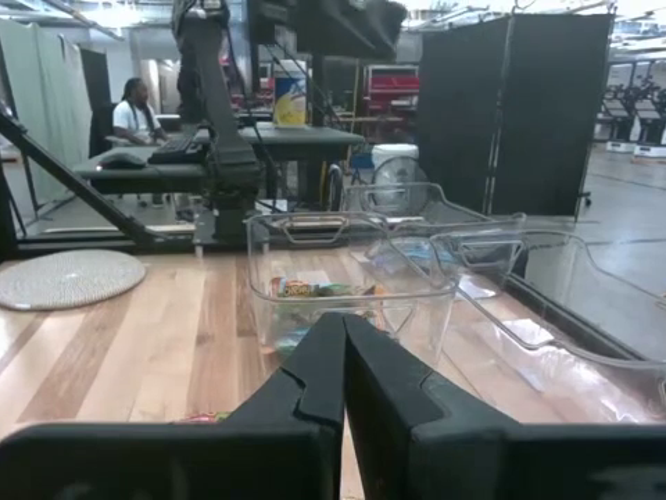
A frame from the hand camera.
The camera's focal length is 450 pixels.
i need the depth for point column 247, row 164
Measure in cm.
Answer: I'd estimate 71 centimetres.
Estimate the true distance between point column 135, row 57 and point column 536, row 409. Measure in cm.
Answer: Approximately 466 centimetres.
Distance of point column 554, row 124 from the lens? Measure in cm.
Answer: Roughly 365 centimetres from the viewpoint.
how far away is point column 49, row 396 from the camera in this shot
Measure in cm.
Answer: Around 37 centimetres.
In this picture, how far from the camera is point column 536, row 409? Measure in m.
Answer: Point column 536, row 409 sits about 0.39 metres away.
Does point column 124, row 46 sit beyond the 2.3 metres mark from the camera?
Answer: yes
